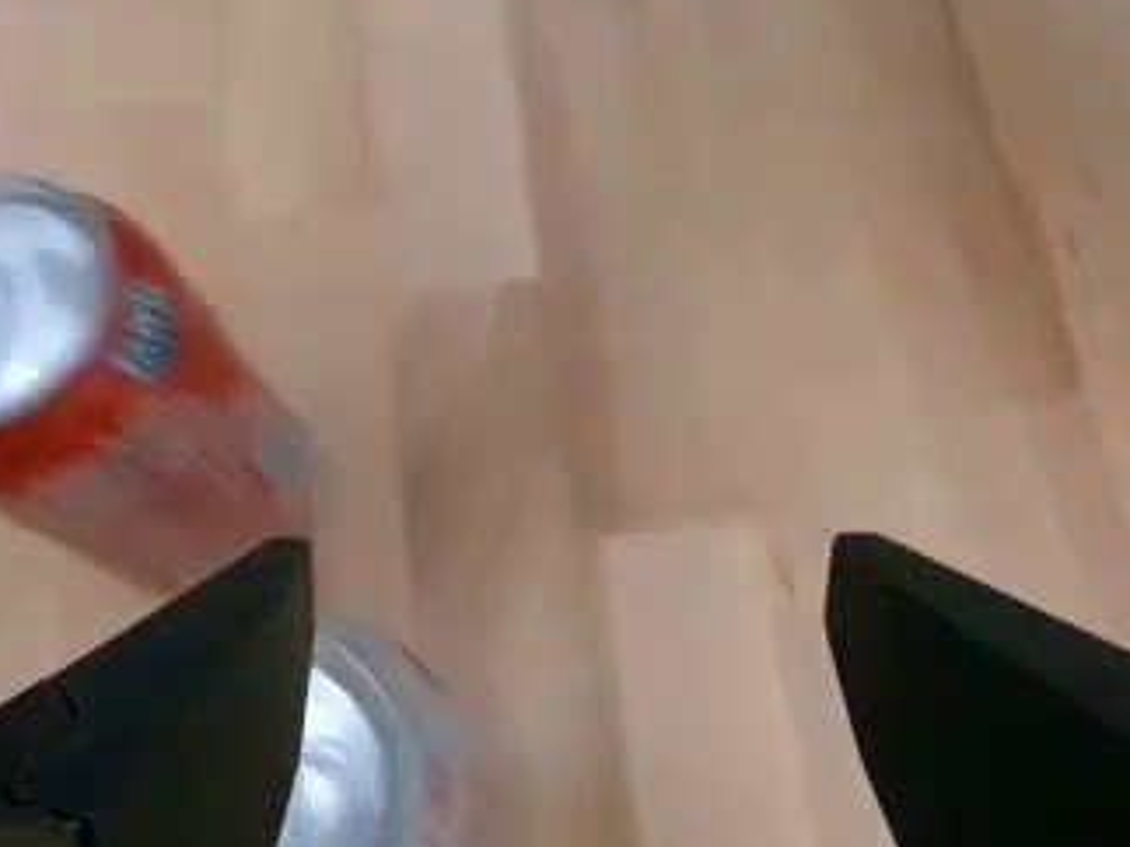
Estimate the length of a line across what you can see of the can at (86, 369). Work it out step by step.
Real size ≈ 6.0 cm
Opposite edges: (15, 513), (153, 238)
Size in pixels = √((153 - 15)² + (513 - 238)²) = 308 px
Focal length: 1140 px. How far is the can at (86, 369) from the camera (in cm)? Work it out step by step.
Depth = focal length · real size / size in pixels = 1140 · 6.0 / 308 = 22.2 cm
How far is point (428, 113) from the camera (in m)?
0.363
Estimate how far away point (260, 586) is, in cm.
9.1
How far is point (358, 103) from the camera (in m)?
0.367
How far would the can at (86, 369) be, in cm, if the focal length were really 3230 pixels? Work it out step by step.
Depth = focal length · real size / size in pixels = 3230 · 6.0 / 308 = 62.9 cm
